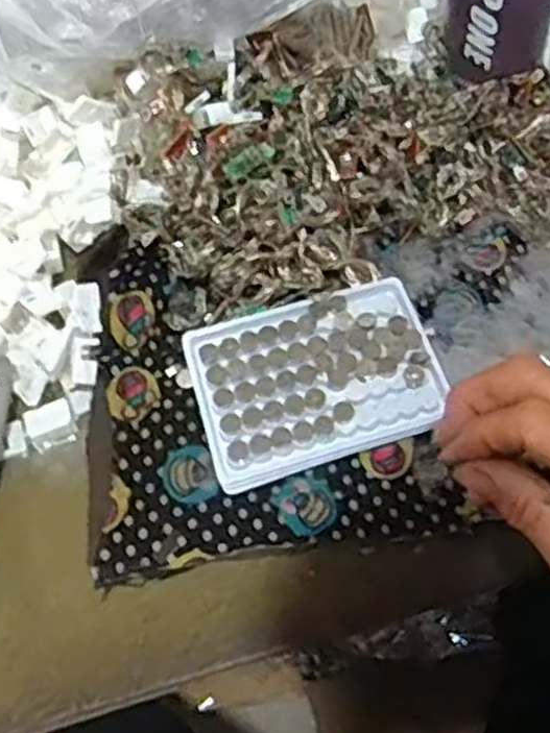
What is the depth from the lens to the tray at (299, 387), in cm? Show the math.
Opposite edges: (201, 416), (434, 350)
Physical size parallel to the image plane ~ 13.3 cm
Apparent size = sqrt((434 - 201)**2 + (416 - 350)**2) = 242 px
Focal length ~ 810 px
Depth = focal length * physical size / apparent size = 810 * 13.3 / 242 = 44.5 cm
